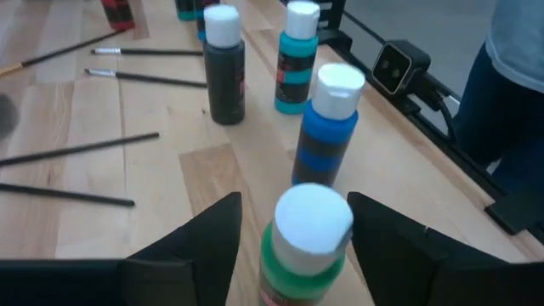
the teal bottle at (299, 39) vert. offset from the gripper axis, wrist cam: 68 millimetres up
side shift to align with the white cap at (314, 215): 4 millimetres to the right
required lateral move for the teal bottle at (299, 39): right
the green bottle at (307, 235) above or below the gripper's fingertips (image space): below
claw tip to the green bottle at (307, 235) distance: 22 millimetres
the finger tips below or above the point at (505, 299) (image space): above
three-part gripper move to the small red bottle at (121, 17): 218 millimetres to the left; 106 millimetres up; 316 millimetres forward
